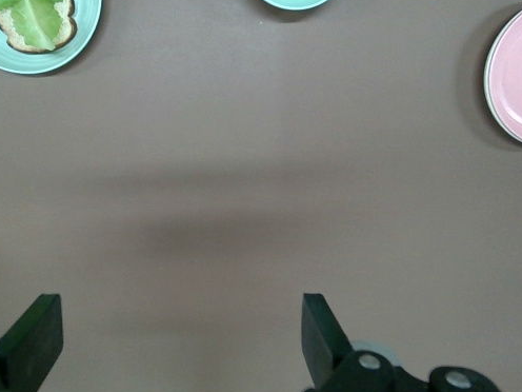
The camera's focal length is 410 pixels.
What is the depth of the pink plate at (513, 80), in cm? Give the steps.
True size ~ 14.9 cm
Edges: (513, 19), (513, 136)
Size in the image = 136 - 19 = 117 px
Depth = focal length * true size / size in the image = 410 * 14.9 / 117 = 52.2 cm
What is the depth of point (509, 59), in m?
0.527
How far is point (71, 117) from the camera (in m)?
0.560
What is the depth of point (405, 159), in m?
0.562
